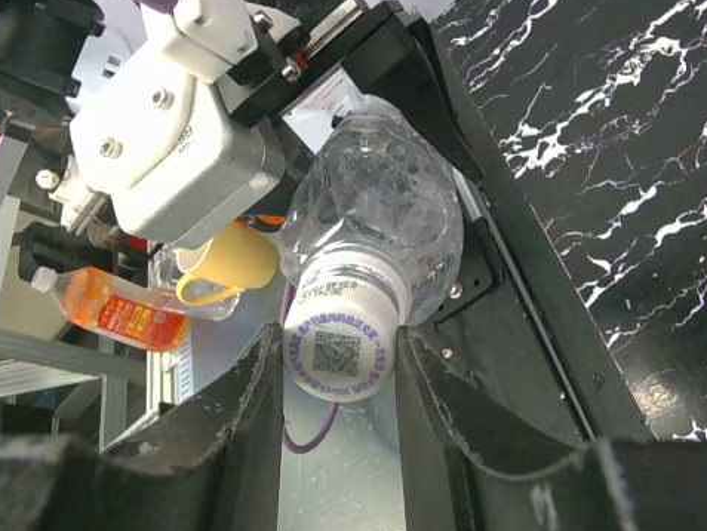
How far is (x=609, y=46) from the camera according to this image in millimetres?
484

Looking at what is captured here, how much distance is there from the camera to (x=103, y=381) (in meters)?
2.35

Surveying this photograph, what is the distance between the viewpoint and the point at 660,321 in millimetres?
388

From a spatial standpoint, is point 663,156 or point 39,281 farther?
point 39,281

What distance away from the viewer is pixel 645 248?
41.0 cm

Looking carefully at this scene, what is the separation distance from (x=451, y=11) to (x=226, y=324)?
0.48 m

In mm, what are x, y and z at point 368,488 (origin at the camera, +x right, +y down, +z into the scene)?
(13, 197, 513)

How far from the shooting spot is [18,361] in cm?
213.4

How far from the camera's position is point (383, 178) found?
0.640 feet

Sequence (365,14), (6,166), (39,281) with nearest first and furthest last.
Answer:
(365,14)
(6,166)
(39,281)

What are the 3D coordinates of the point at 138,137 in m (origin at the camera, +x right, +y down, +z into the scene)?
(-0.053, -0.032, 0.143)

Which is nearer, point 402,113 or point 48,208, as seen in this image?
point 402,113

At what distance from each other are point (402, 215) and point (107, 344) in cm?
262.4

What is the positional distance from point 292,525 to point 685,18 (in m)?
0.56

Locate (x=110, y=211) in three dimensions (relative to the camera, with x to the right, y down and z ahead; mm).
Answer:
(-586, -130, 1389)

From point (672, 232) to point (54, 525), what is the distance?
44.0 cm

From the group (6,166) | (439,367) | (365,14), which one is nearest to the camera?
(439,367)

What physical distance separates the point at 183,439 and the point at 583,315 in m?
0.40

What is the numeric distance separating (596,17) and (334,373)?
487mm

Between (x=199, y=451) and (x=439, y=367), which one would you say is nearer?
(x=199, y=451)

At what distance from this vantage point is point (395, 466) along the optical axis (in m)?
0.50

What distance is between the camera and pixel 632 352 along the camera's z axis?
395 mm

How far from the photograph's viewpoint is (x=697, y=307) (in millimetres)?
374
